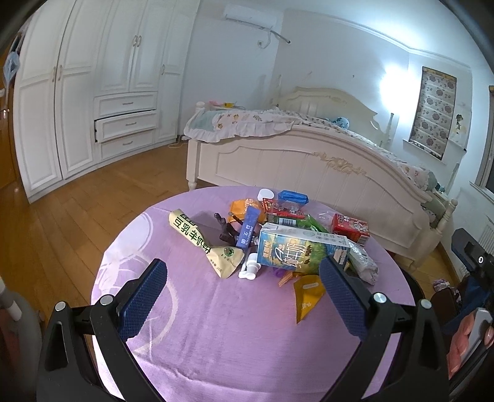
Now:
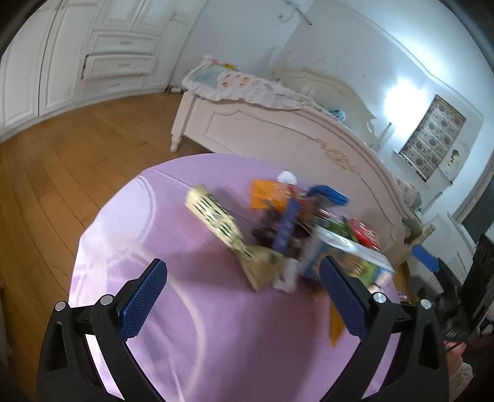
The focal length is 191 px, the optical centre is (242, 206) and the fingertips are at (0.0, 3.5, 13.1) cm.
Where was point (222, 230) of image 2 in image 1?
[192, 236]
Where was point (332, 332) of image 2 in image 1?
[298, 311]
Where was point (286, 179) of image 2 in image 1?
[263, 195]
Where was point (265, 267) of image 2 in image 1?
[223, 259]
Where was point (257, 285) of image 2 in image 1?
[221, 273]
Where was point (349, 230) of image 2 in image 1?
[311, 222]
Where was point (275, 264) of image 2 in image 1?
[231, 256]
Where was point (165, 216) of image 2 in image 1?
[159, 234]
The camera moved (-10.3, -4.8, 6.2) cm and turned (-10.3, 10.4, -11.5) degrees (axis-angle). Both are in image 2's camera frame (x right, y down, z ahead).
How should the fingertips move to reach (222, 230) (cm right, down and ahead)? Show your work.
Match in image 1: (192, 236)
Lens distortion: small
With the camera's turn undone = (192, 236) rotated by (10.3, -10.4, 11.5) degrees = (151, 188)
Disparity in x = 151 − 222 = -71 px
Pixels from centre = 151 − 242 = -91 px
Depth = (focal length × move right − pixels from centre × move ahead) / disparity = (191 × (-10.3) − (-91) × 6.2) / (-71) = (-1967.3 − (-564.2)) / (-71) = -1403.1 / (-71) = 19.8 cm
Right of the camera = (x − centre x) × depth / focal length = (222 − 242) × 19.8 / 191 = -2.1 cm
Down from the camera = (y − centre y) × depth / focal length = (230 − 206) × 19.8 / 191 = 2.5 cm
Offset = (right, down, depth) − fingertips = (-2.1, 2.5, 19.8) − (0.0, 3.5, 13.1) = (-2.1, -1.0, 6.7) cm
Between the fingers? no
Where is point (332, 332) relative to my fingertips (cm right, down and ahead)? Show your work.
Match in image 1: (298, 311)
Lens distortion: too large to triangulate
Depth ≈ 18.5 cm
Right of the camera ≈ 11.5 cm
Down from the camera ≈ 16.2 cm
Offset = (right, down, depth) − fingertips = (11.5, 16.2, 18.5) − (0.0, 3.5, 13.1) = (11.5, 12.7, 5.4) cm
Between the fingers? no
